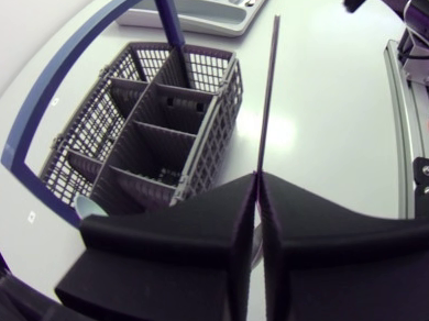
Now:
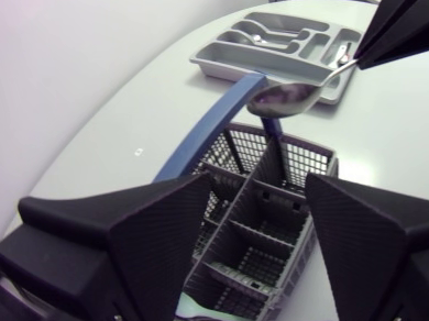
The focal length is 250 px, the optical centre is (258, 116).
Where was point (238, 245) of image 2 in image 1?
[147, 157]
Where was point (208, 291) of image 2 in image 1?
[122, 210]
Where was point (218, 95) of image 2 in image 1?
[130, 39]
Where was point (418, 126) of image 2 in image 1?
[325, 54]
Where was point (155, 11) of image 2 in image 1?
out of view
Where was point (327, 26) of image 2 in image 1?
out of view
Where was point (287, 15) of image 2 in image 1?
out of view
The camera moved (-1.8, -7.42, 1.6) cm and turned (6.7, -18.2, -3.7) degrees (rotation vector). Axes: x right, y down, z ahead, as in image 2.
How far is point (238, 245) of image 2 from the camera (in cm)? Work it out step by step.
In image 1: (147, 157)
Lens distortion: too large to triangulate
Depth by eye ≈ 25.3 cm
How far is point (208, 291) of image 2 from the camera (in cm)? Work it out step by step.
In image 1: (122, 210)
Lens distortion: too large to triangulate
Depth by eye ≈ 21.4 cm
